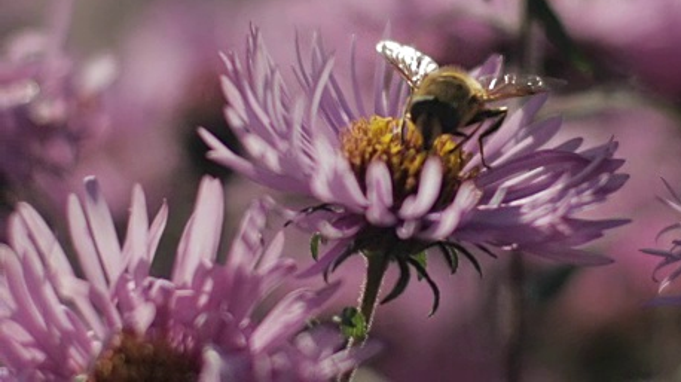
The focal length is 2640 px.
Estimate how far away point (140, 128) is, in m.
0.387
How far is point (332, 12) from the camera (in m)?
0.385
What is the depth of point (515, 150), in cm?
25.9
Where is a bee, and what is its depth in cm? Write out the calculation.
Location: (454, 95)
Opposite edges: (378, 52), (546, 89)
Apparent size = sqrt((546 - 378)^2 + (89 - 52)^2) = 172 px
Actual size: about 1.7 cm
Depth = focal length * actual size / apparent size = 2640 * 1.7 / 172 = 26.1 cm
